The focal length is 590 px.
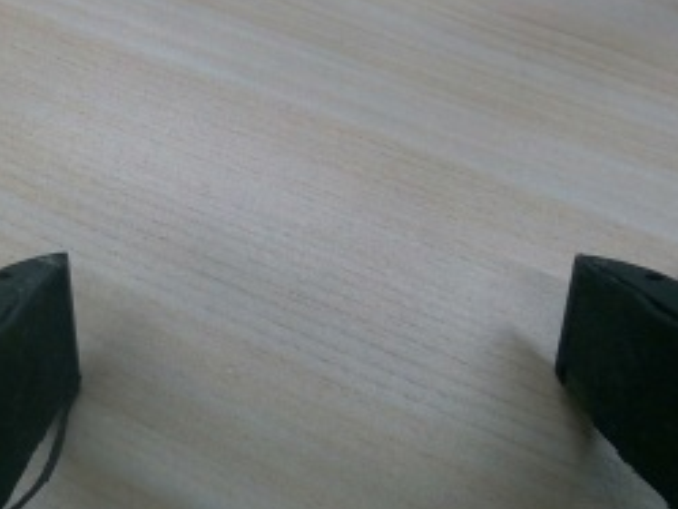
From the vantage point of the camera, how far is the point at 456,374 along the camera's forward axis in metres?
0.11

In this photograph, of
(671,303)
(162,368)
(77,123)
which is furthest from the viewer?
(77,123)

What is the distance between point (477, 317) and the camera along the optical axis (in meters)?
0.11

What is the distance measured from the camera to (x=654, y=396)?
0.08 metres

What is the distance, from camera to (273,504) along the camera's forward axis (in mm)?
93

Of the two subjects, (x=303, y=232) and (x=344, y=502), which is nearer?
(x=344, y=502)

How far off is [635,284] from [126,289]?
82mm

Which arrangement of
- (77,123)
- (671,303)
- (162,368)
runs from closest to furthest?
(671,303), (162,368), (77,123)

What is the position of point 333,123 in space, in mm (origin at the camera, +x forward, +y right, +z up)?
(129, -2, 29)

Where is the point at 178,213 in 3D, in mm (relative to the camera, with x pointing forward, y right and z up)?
(115, -32, 8)

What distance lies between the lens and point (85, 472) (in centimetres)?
9.2

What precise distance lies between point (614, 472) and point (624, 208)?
0.05 metres

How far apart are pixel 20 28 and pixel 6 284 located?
9.2cm

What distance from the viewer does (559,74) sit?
0.14 meters

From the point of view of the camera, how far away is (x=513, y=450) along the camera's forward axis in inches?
4.00

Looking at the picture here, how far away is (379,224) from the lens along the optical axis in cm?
11.9

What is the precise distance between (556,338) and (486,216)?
2.7cm

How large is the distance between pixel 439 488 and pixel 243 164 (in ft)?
0.23

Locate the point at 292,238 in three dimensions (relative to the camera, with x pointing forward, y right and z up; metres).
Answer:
(0.115, -0.009, 0.003)

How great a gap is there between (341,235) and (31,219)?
0.06 meters

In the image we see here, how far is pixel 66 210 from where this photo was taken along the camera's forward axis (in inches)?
4.45

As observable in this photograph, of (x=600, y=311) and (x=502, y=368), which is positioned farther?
(x=502, y=368)
